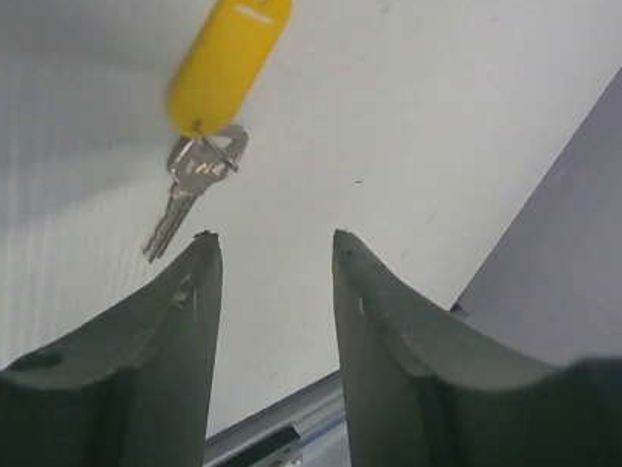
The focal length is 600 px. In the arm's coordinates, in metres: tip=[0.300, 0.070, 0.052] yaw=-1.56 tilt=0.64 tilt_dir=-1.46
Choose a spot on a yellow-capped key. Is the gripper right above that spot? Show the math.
Yellow-capped key: pixel (224, 71)
Spot straight below the gripper: (190, 149)
Offset right in the picture: about 0.012 m
Offset up in the picture: about 0.024 m
Picture right, in the arm's axes = (cos(yaw), sin(yaw)) = (cos(-1.56), sin(-1.56)) = (0.011, -1.000)
Picture up, in the arm's axes = (-sin(yaw), cos(yaw)) = (1.000, 0.011)
Move = offset right * picture right + offset up * picture up = 0.012 * (0.011, -1.000) + 0.024 * (1.000, 0.011) = (0.024, -0.012) m
Goal = tip + move = (0.300, 0.070) + (0.024, -0.012) = (0.324, 0.058) m
Length of the move = sqrt(0.024^2 + (-0.012)^2) = 0.027 m
Lined up (within 0.02 m)? 0.027 >= 0.02, so no
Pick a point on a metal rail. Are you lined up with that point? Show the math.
Metal rail: pixel (278, 440)
Spot straight below the gripper: (190, 149)
Offset right in the picture: about 0.030 m
Offset up in the picture: about -0.299 m
Picture right, in the arm's axes = (cos(yaw), sin(yaw)) = (cos(-1.56), sin(-1.56)) = (0.011, -1.000)
Picture up, in the arm's axes = (-sin(yaw), cos(yaw)) = (1.000, 0.011)
Move = offset right * picture right + offset up * picture up = 0.030 * (0.011, -1.000) + (-0.299) * (1.000, 0.011) = (-0.299, -0.033) m
Goal = tip + move = (0.300, 0.070) + (-0.299, -0.033) = (0.001, 0.037) m
Length of the move = sqrt((-0.299)^2 + (-0.033)^2) = 0.301 m
Lined up (within 0.02 m)? 0.301 >= 0.02, so no
